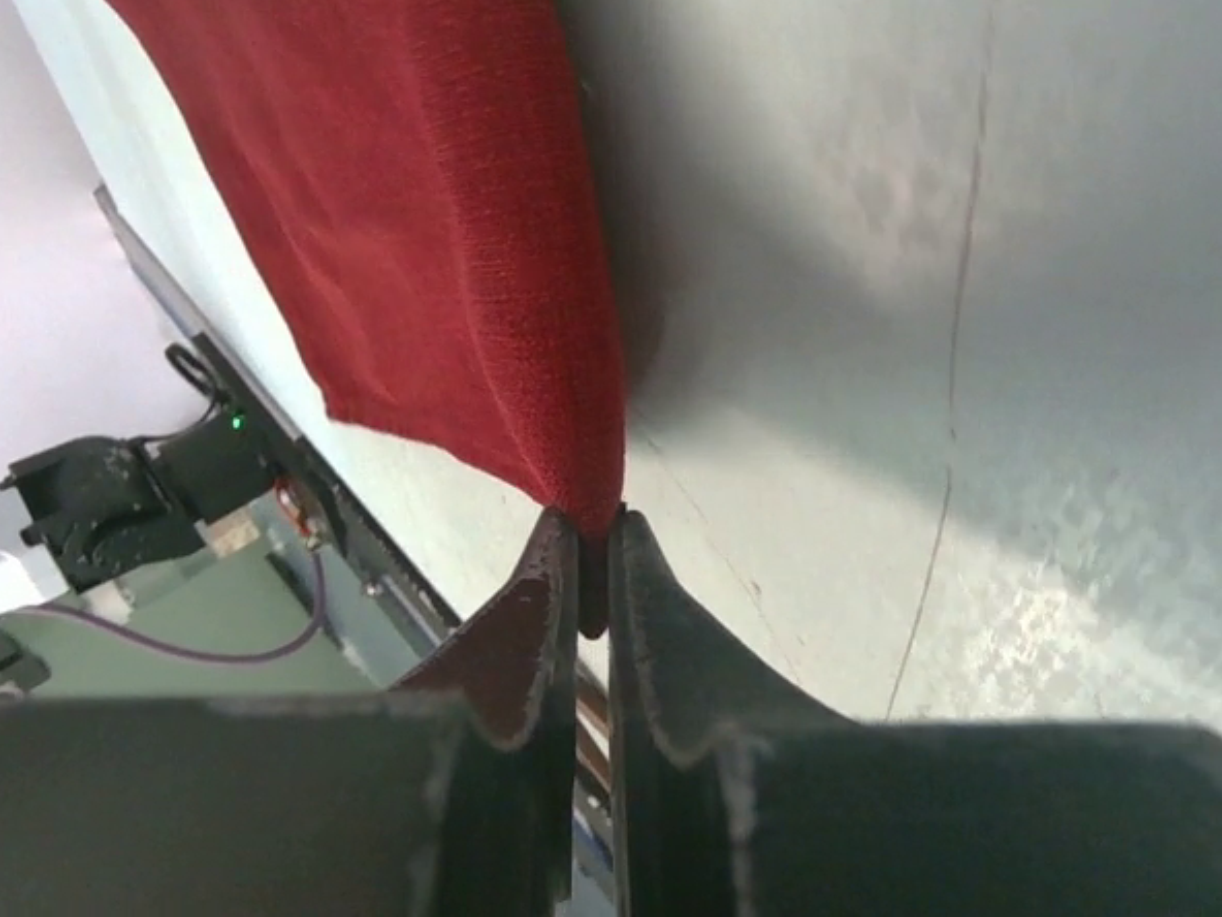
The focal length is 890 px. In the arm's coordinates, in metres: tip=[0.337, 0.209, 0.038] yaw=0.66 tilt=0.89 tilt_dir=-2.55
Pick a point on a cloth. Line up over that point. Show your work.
Cloth: pixel (358, 50)
Going straight down, the gripper lands at: (718, 441)
Gap right in the picture ≈ -0.099 m
Gap up in the picture ≈ 0.039 m
Picture right, in the arm's axes = (cos(yaw), sin(yaw)) = (cos(0.66), sin(0.66)) = (0.790, 0.613)
Picture up, in the arm's axes = (-sin(yaw), cos(yaw)) = (-0.613, 0.790)
Move = gap right * picture right + gap up * picture up = -0.099 * (0.790, 0.613) + 0.039 * (-0.613, 0.790) = (-0.102, -0.030) m
New position = tip + move = (0.337, 0.209) + (-0.102, -0.030) = (0.235, 0.179) m
Distance to move = sqrt((-0.102)^2 + (-0.030)^2) = 0.106 m
Already lined up (within 0.02 m)? 0.106 >= 0.02, so no
